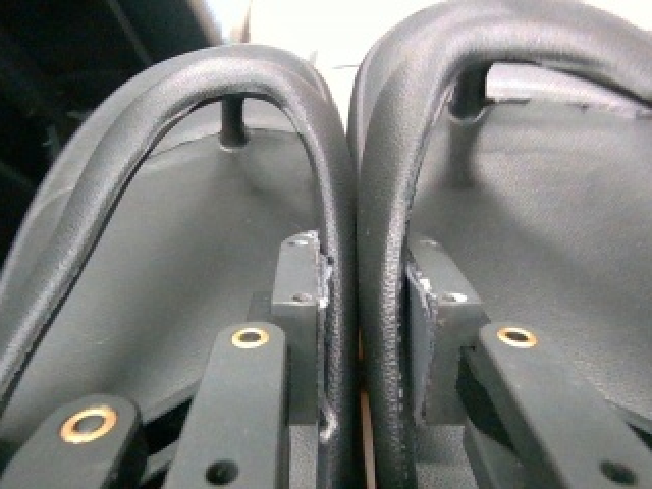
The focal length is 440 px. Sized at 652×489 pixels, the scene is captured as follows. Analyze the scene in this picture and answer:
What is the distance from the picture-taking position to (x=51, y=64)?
95.9 centimetres

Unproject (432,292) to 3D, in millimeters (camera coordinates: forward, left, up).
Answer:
(77, -19, -8)

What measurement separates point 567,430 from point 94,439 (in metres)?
0.058

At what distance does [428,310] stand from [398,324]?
0.011 metres

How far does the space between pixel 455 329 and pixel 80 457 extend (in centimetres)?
5.7

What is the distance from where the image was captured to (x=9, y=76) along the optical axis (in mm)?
924

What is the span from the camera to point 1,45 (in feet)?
2.934

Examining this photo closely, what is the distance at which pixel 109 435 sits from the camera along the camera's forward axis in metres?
0.055

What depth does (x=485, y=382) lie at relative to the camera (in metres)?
0.067

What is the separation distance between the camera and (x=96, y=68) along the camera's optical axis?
95.4 cm

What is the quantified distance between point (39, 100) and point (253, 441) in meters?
1.187

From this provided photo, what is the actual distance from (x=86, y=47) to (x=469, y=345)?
1.073m

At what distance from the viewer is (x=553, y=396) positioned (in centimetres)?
5.9

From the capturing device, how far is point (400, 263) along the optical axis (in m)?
0.089

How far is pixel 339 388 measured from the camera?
86 mm

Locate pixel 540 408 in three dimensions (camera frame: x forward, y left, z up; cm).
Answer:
(5.7, -2.7, -2.1)

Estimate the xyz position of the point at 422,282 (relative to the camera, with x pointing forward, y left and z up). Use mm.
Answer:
(81, -18, -7)
